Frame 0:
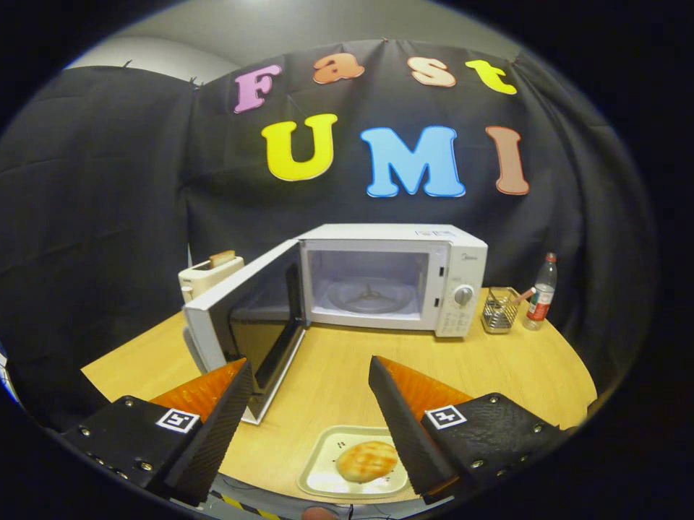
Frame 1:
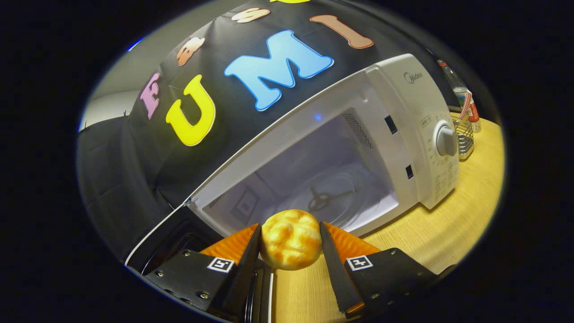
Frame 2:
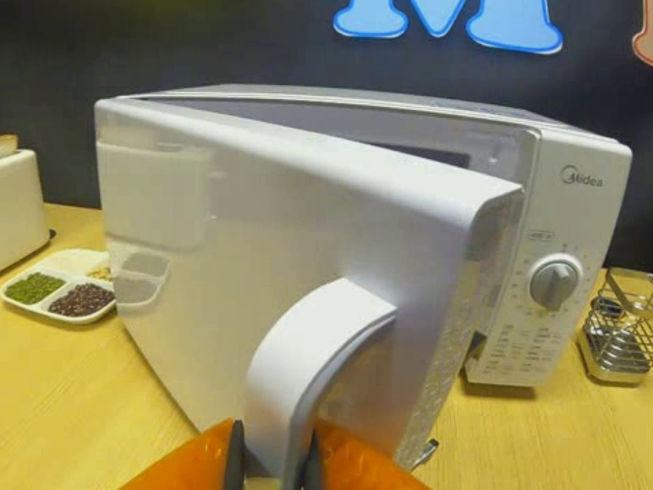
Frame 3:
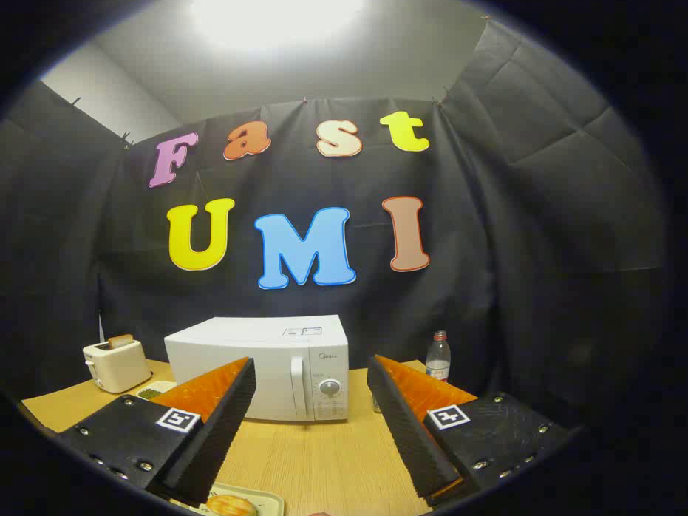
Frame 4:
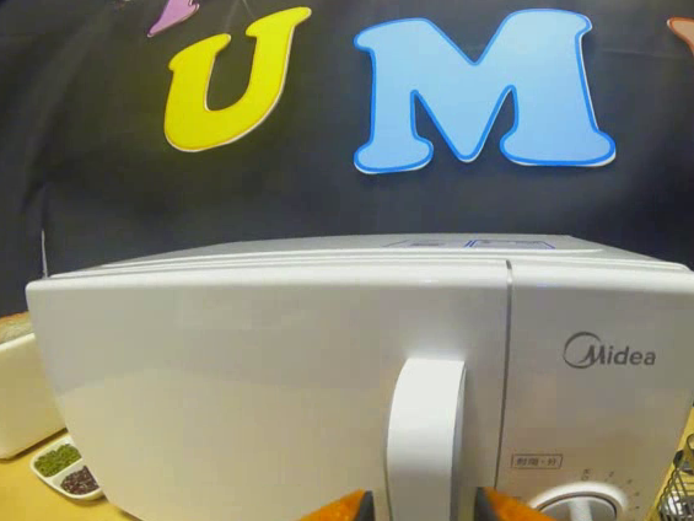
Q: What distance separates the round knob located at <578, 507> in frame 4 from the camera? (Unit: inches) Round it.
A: Its depth is about 4 inches.
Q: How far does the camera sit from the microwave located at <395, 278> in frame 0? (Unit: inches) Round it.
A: The depth is 28 inches.
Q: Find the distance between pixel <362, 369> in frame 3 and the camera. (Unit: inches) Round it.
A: I'd estimate 29 inches.
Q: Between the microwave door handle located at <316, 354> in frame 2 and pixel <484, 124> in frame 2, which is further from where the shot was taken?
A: Pixel <484, 124> in frame 2, by depth.
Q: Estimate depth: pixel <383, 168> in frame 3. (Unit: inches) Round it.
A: About 35 inches.
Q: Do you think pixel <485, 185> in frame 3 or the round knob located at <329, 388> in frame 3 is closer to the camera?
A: The round knob located at <329, 388> in frame 3.
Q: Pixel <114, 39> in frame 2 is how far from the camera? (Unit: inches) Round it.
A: Close to 26 inches.
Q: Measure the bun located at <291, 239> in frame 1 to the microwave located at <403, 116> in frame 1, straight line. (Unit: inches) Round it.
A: It comes to 7 inches.
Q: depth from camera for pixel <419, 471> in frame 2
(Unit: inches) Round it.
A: Roughly 10 inches from the viewpoint.
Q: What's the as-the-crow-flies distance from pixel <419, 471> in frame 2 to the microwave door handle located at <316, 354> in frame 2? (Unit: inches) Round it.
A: Roughly 9 inches in a straight line.
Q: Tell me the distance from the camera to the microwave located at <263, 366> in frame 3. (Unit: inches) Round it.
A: Approximately 16 inches.
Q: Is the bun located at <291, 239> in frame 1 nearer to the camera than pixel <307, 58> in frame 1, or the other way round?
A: Closer: the bun located at <291, 239> in frame 1
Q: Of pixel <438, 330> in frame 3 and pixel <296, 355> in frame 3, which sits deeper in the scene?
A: My answer is pixel <438, 330> in frame 3.
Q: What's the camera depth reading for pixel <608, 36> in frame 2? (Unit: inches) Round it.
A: Maybe 20 inches.
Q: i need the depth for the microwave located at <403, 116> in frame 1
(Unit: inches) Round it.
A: I'd say 4 inches.
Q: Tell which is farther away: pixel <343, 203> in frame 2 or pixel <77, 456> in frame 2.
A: I'd go with pixel <77, 456> in frame 2.
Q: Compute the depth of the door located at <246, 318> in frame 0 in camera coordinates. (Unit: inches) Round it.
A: 10 inches.
